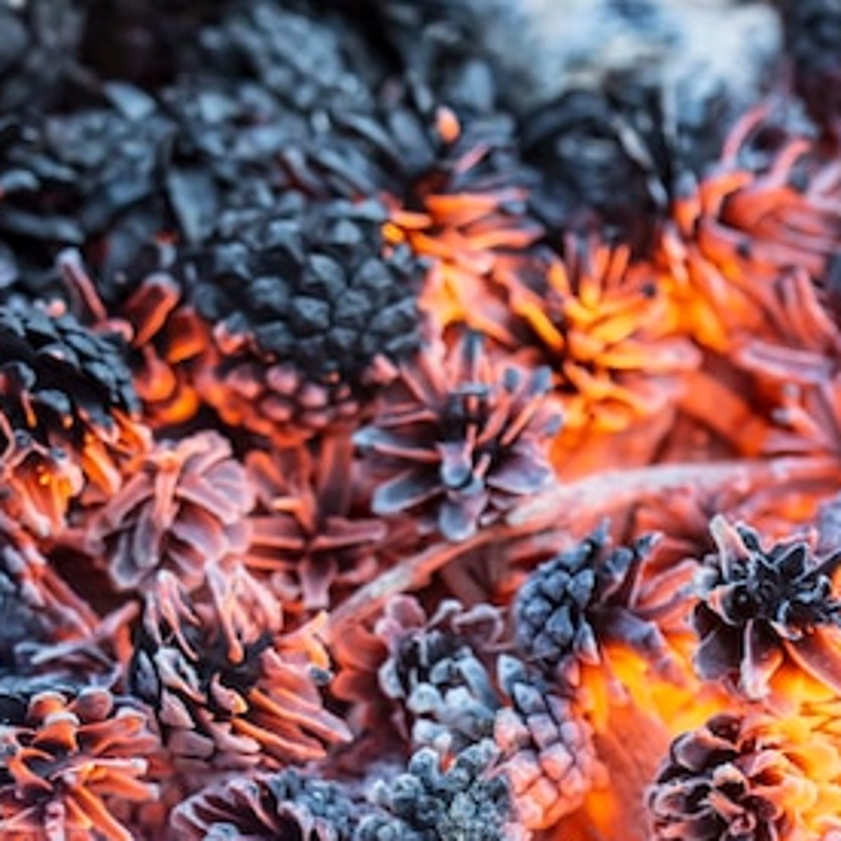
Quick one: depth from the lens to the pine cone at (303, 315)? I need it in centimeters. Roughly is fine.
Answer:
~54 cm
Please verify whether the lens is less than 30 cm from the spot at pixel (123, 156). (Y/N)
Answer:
N
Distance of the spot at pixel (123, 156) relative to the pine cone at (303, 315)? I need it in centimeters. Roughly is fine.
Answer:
~6 cm
